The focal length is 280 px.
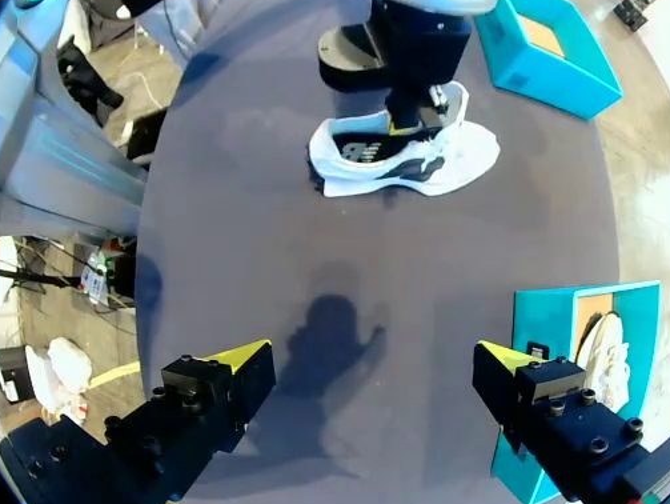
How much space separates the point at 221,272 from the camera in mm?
401

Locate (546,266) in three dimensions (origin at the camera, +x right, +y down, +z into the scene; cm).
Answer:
(36.8, 2.8, 39.0)

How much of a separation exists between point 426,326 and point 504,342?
0.470ft

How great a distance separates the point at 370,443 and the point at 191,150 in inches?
22.35

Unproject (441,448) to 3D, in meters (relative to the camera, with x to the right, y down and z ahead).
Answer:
(0.165, 0.337, 0.364)

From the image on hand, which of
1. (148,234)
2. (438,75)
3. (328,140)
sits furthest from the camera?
(148,234)

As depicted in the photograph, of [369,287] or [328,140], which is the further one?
[369,287]

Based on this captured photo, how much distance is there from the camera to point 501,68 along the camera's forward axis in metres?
0.383

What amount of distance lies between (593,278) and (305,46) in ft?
2.443

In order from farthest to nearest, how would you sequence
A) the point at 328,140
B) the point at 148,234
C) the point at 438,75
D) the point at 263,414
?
the point at 148,234
the point at 263,414
the point at 328,140
the point at 438,75

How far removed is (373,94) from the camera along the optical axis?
42.5 centimetres

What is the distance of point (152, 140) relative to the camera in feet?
2.810

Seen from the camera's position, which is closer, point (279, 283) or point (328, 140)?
point (328, 140)

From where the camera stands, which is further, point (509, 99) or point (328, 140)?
point (509, 99)

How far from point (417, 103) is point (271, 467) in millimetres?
554

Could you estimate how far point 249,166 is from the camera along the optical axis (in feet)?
1.366

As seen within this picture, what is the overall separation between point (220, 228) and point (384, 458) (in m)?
0.449

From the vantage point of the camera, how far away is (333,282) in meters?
0.397

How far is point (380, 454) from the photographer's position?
14.46 inches

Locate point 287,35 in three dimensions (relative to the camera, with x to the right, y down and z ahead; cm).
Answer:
(-11.7, -43.8, 44.5)

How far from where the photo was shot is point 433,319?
38.8 centimetres

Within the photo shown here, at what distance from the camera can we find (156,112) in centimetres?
86.6

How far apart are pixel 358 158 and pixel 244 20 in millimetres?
474
